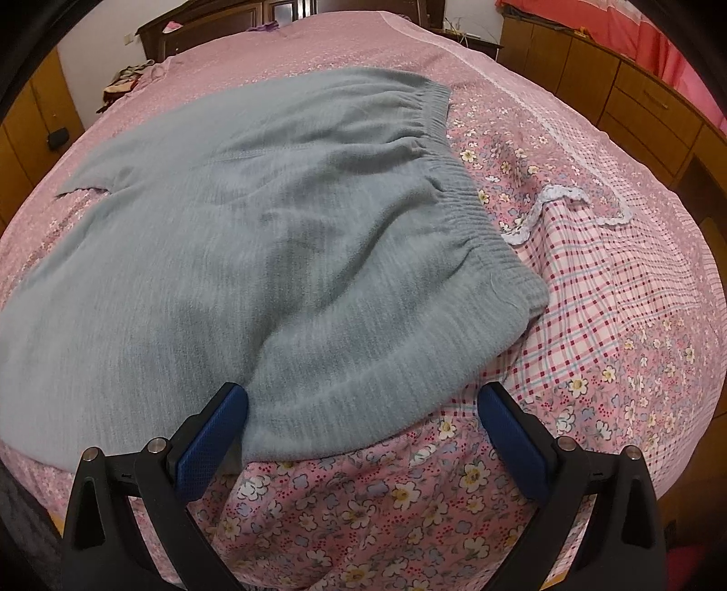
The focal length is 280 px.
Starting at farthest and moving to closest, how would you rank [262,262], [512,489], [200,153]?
[200,153]
[262,262]
[512,489]

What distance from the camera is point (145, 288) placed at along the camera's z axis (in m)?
0.113

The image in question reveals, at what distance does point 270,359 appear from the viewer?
0.359ft

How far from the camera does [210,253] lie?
0.122 meters

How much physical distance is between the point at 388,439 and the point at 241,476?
6.4cm

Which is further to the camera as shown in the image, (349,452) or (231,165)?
(231,165)

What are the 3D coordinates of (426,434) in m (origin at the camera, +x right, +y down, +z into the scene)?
(0.026, 0.052, 0.102)

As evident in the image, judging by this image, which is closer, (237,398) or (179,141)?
(237,398)

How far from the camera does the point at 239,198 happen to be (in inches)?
5.47

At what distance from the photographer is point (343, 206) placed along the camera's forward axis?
0.454ft

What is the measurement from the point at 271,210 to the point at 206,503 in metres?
0.145

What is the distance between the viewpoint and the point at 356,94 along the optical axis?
0.621 feet

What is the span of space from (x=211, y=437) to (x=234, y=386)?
0.025 metres

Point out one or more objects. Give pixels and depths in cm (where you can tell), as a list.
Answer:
- waistband [458, 182]
- grey-green knit pants [254, 237]: 12.5 cm

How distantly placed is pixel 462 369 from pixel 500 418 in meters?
0.025

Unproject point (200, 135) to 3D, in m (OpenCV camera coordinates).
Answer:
(-0.141, -0.147, 0.179)

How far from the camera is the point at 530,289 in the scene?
11.3 centimetres

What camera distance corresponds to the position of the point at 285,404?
10.3 cm
